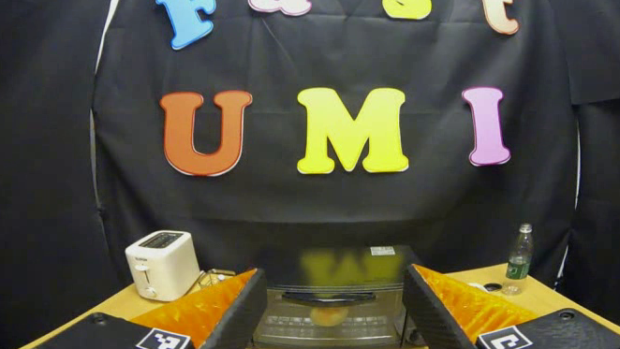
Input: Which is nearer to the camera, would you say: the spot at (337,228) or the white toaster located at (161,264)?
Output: the white toaster located at (161,264)
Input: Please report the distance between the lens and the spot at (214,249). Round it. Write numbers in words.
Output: eighty-eight centimetres
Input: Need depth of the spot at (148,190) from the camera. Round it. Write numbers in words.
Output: eighty-seven centimetres
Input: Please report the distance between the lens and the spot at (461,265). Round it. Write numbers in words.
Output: eighty-six centimetres
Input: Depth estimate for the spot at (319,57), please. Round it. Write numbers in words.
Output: eighty-eight centimetres
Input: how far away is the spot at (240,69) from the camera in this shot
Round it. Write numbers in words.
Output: eighty-eight centimetres
